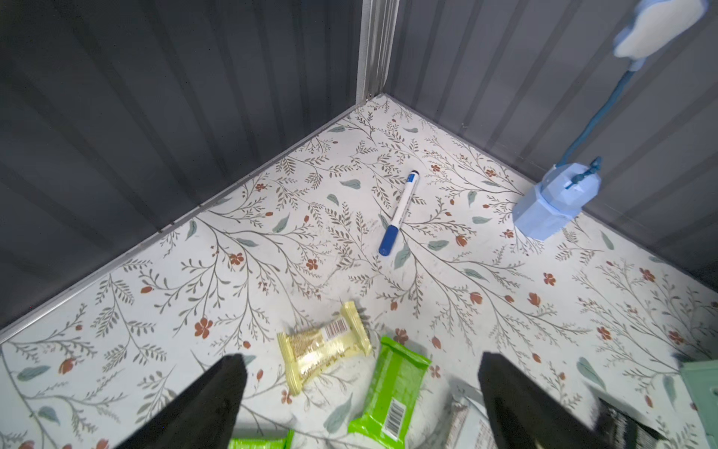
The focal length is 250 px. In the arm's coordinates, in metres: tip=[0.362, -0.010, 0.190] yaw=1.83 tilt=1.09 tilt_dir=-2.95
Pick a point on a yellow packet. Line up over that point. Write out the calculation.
Yellow packet: at (324, 350)
Where the gripper would land: (335, 395)
Gap right in the image ≈ -0.014 m
Gap up in the image ≈ 0.033 m
Image right, in the arm's axes = (cos(yaw), sin(yaw)) = (cos(1.83), sin(1.83)) = (-0.256, 0.967)
Image up, in the arm's axes = (-sin(yaw), cos(yaw)) = (-0.967, -0.256)
Move = gap right × image right + gap up × image up = -0.014 × (-0.256, 0.967) + 0.033 × (-0.967, -0.256) = (-0.028, -0.022) m
New position = tip + move = (0.362, -0.010) + (-0.028, -0.022) = (0.334, -0.032) m
Distance to move = √((-0.028)² + (-0.022)²) = 0.036 m
Lined up to begin with (within 0.02 m)? 0.036 ≥ 0.02, so no
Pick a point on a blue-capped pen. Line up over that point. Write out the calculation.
Blue-capped pen: at (401, 212)
Where the gripper would land: (335, 395)
Gap right in the image ≈ 0.079 m
Gap up in the image ≈ 0.197 m
Image right, in the arm's axes = (cos(yaw), sin(yaw)) = (cos(1.83), sin(1.83)) = (-0.256, 0.967)
Image up, in the arm's axes = (-sin(yaw), cos(yaw)) = (-0.967, -0.256)
Move = gap right × image right + gap up × image up = 0.079 × (-0.256, 0.967) + 0.197 × (-0.967, -0.256) = (-0.211, 0.026) m
New position = tip + move = (0.362, -0.010) + (-0.211, 0.026) = (0.151, 0.016) m
Distance to move = √((-0.211)² + 0.026²) = 0.213 m
Lined up to begin with (within 0.02 m)? 0.213 ≥ 0.02, so no
